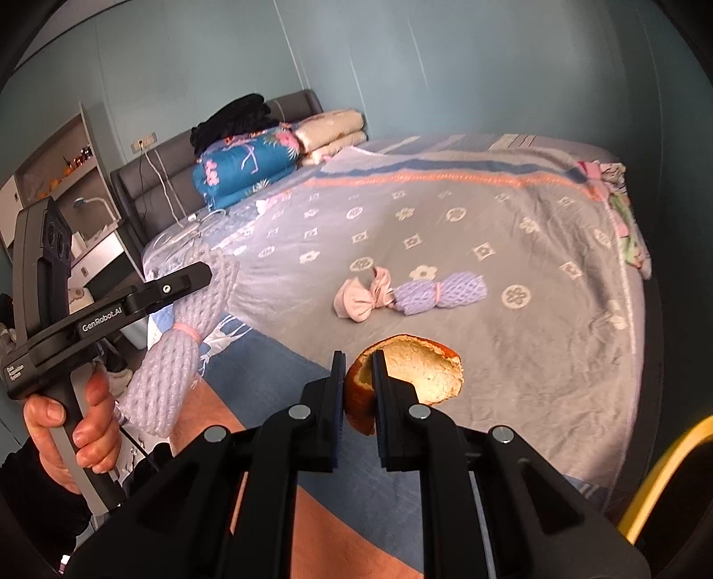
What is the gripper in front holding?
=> A piece of orange peel
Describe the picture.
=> In a bedroom with blue-green walls, two black grippers hold items over a bed with a patterned grey sheet, where a pink item and a purple netted bundle lie and folded bedding is stacked near the headboard.
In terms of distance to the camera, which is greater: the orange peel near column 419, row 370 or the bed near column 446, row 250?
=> The bed is deeper.
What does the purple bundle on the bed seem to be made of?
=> It seems to be made of soft foam netting.
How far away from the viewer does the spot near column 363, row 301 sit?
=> I'd say 39.2 cm.
